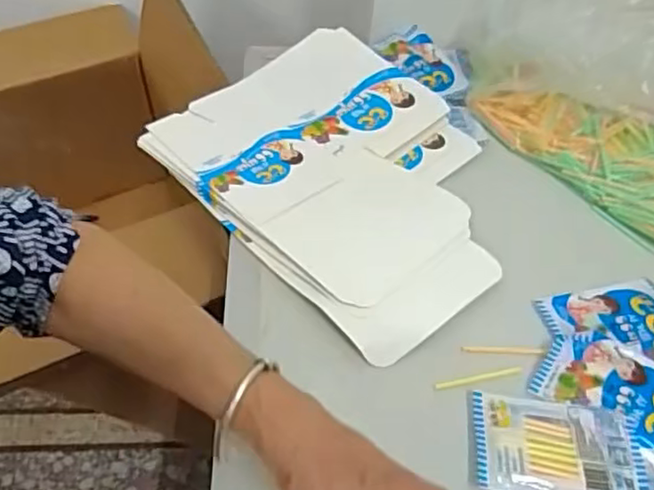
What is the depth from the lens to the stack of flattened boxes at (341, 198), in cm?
54.8
